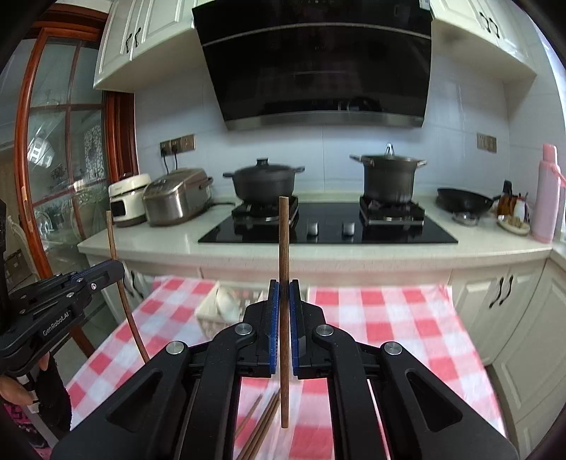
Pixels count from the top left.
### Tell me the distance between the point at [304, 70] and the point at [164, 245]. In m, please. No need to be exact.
0.81 m

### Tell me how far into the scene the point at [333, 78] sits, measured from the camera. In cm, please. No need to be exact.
67 cm

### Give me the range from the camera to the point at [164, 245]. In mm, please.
638 mm

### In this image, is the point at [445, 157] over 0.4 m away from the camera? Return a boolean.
true

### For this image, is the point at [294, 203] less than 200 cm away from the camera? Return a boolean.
true

